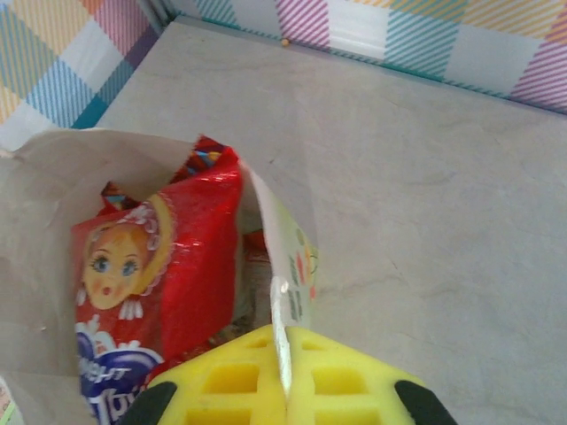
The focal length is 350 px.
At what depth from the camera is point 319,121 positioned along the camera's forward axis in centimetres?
49.1

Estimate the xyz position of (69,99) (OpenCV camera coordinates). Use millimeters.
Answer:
(-354, -193, 583)

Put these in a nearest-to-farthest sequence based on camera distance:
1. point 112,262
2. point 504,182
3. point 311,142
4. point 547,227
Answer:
point 112,262, point 547,227, point 504,182, point 311,142

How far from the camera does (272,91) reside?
527mm

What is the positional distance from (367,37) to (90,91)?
1.560ft

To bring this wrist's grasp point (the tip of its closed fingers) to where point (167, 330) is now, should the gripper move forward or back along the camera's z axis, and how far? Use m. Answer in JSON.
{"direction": "forward", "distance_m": 0.080}

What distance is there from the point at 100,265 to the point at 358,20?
459 mm

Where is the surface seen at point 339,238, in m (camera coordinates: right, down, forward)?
(0.074, 0.030, 0.425)

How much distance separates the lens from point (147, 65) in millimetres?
600

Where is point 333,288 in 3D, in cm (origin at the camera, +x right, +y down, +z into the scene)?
(6.3, 8.7, 40.6)

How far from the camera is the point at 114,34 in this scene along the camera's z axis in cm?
60.7

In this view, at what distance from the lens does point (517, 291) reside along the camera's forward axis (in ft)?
1.204

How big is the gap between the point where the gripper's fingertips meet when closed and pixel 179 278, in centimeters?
9.6

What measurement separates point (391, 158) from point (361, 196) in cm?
6.4

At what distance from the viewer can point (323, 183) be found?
456 millimetres

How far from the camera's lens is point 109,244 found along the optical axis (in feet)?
0.627

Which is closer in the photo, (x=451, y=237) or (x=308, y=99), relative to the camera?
(x=451, y=237)

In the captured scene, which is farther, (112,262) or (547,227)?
(547,227)

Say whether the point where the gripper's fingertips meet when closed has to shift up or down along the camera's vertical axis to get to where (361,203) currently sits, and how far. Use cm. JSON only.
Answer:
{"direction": "up", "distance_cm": 4.8}

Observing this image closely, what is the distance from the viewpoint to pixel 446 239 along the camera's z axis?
400 millimetres

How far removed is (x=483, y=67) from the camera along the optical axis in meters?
0.443

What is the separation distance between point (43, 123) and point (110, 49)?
17.5 cm

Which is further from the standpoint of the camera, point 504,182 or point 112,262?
point 504,182

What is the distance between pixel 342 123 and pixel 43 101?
1.539ft

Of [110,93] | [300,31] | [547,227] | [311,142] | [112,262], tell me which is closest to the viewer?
[112,262]

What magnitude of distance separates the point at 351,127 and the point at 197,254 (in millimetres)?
360

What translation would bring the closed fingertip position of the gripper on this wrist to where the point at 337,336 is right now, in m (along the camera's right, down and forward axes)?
(0.063, 0.101, 0.294)
